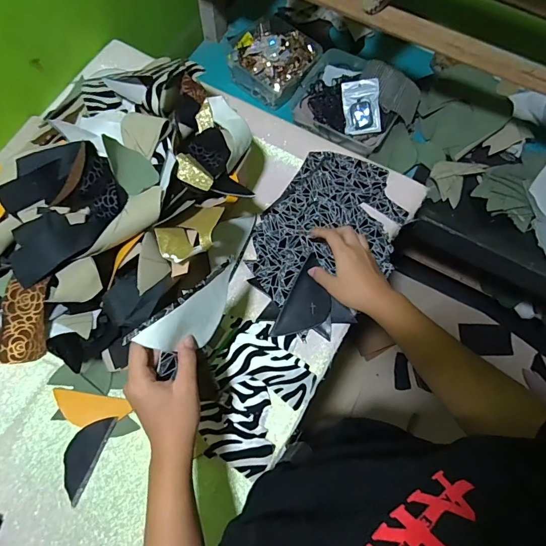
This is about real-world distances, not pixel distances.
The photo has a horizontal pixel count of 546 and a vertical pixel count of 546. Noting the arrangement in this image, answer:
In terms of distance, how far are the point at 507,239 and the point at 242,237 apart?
51.9 centimetres

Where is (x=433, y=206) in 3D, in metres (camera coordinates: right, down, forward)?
(0.314, -0.130, 0.772)

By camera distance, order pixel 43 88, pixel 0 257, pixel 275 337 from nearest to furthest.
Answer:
pixel 0 257 < pixel 275 337 < pixel 43 88

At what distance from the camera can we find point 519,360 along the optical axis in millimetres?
1310

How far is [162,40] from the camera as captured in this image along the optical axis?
82.2cm

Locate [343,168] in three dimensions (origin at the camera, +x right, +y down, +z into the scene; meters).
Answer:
(0.112, -0.167, 0.631)

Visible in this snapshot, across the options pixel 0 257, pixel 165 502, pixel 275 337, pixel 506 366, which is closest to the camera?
pixel 165 502

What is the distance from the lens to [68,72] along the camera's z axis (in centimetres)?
66.1

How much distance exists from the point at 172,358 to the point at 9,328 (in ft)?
0.549

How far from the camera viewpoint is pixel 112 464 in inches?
19.80

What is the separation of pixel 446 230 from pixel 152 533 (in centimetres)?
68.7

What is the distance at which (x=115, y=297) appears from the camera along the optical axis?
0.424 m

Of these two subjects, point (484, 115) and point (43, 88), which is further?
point (484, 115)

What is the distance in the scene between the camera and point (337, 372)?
1.304 metres

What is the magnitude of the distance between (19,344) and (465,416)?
455 millimetres

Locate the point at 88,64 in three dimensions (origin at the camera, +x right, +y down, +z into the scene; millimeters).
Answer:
(-318, -358, 681)

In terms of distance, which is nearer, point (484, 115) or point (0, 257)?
point (0, 257)

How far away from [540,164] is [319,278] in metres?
0.587

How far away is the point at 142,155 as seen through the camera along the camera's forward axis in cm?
47.7

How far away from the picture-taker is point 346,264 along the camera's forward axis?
48.6 cm

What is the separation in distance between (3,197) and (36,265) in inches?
3.80

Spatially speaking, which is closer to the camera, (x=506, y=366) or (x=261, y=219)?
(x=261, y=219)

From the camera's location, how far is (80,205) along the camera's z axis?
473 millimetres
